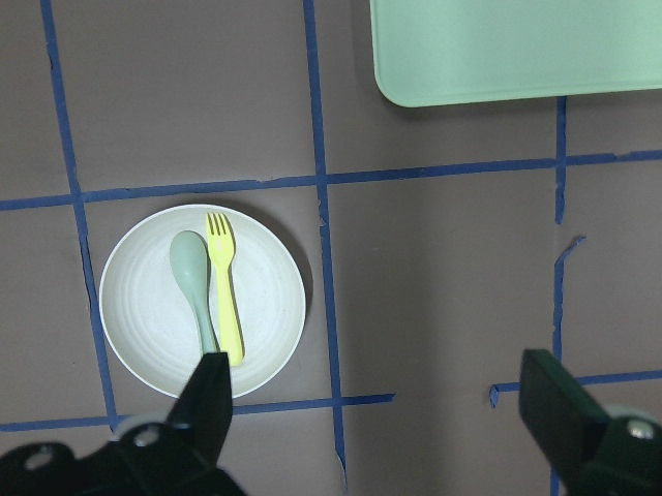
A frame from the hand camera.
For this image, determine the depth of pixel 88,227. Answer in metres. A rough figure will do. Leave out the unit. 0.48
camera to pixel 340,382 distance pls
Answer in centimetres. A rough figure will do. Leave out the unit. 52
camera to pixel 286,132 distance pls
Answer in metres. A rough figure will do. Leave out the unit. 0.47
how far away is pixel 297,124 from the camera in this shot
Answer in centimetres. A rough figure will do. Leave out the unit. 47
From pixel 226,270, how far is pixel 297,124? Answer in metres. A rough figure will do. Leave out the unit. 0.16
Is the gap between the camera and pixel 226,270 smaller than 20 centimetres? no
